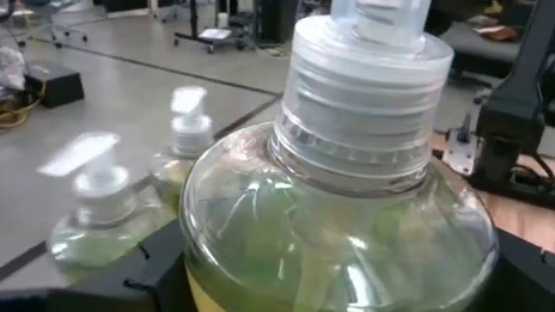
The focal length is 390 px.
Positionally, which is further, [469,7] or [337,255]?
[469,7]

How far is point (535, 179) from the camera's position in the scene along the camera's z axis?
614 mm

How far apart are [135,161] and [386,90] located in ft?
7.226

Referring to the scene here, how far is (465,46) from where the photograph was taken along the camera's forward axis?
2.929 ft

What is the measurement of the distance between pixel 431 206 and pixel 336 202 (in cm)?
2.0

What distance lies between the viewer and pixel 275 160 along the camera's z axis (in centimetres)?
8.1

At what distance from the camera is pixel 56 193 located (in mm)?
1910

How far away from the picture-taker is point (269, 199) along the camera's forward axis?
76 millimetres

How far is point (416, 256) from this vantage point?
0.072 meters

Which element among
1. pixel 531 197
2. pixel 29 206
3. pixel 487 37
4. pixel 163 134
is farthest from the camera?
pixel 163 134

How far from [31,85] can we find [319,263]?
3.258 m

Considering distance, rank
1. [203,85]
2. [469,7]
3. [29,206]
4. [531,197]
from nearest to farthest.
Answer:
[469,7] < [531,197] < [29,206] < [203,85]

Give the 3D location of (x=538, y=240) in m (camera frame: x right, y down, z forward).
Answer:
(0.364, 0.119, 0.519)

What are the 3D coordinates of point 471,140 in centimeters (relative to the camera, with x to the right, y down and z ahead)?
(37.3, -3.0, 72.2)

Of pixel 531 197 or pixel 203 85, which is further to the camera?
pixel 203 85

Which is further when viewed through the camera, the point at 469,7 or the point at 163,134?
the point at 163,134

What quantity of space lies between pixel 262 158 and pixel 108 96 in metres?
3.138

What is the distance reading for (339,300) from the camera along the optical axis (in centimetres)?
6.8

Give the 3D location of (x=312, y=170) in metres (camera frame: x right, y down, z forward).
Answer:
(0.007, 0.003, 0.075)

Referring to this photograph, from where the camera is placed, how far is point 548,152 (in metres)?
0.761

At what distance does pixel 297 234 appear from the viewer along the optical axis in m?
0.073

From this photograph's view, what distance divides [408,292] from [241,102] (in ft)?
9.261
